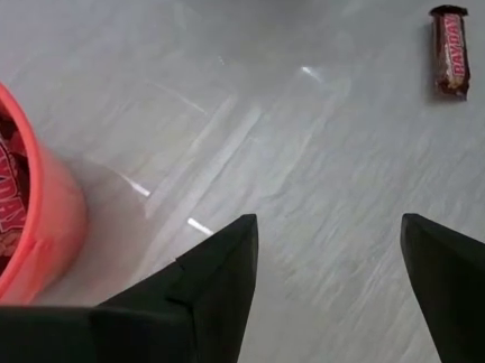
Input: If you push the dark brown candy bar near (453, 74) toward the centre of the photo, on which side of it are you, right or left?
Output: right
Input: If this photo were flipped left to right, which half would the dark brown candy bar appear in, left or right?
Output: left
